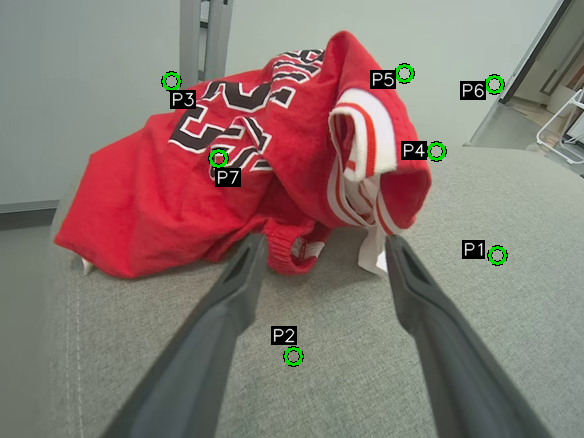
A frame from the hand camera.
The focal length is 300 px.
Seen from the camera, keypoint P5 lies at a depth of 0.756 m.
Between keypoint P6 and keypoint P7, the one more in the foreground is keypoint P7.
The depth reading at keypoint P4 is 0.515 m.
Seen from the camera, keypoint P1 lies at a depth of 0.304 m.
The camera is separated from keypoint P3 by 0.561 m.
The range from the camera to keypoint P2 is 0.184 m.
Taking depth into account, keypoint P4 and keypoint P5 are 0.357 m apart.
